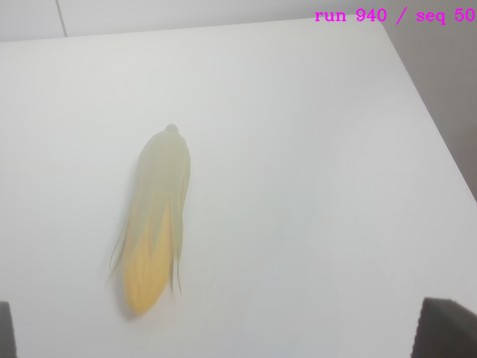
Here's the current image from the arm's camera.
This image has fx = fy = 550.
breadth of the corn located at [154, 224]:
0.05 meters
